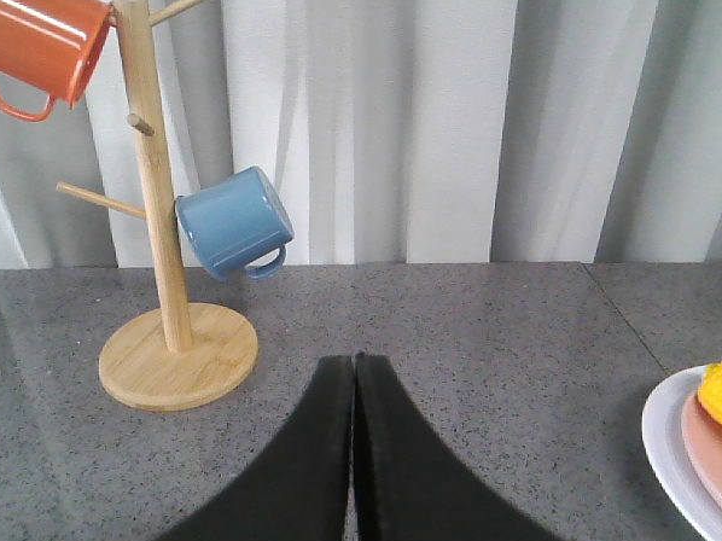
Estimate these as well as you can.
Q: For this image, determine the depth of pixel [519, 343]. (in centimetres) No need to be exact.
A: Roughly 56 centimetres
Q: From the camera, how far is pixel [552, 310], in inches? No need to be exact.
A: Roughly 24 inches
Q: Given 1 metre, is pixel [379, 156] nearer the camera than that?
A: Yes
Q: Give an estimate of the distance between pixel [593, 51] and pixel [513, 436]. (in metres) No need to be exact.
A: Roughly 0.35 metres
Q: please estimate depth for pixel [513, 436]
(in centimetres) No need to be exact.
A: Roughly 46 centimetres
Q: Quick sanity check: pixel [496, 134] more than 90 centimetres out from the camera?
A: No
